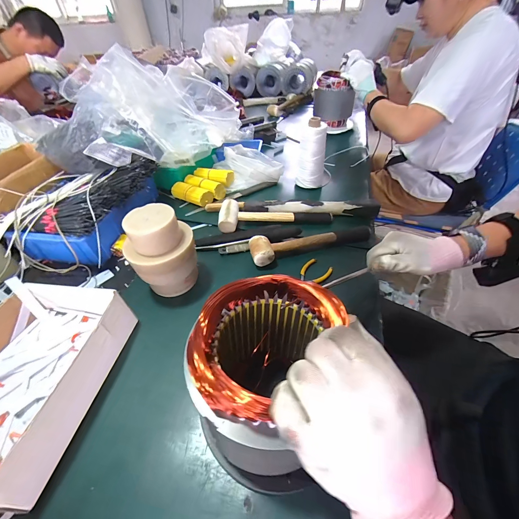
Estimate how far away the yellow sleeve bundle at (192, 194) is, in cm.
68.0
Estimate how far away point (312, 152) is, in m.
0.65
